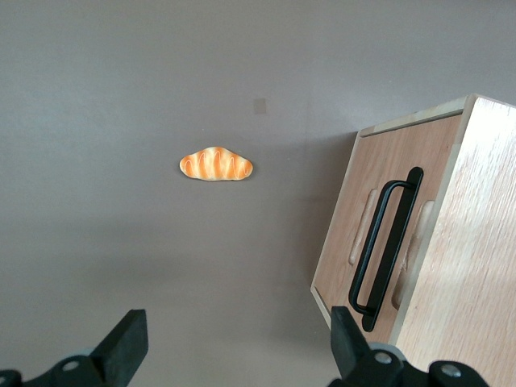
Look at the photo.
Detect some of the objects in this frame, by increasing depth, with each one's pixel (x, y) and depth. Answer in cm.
- wooden cabinet: [451, 289]; 31.2 cm
- orange toy bread: [216, 163]; 57.7 cm

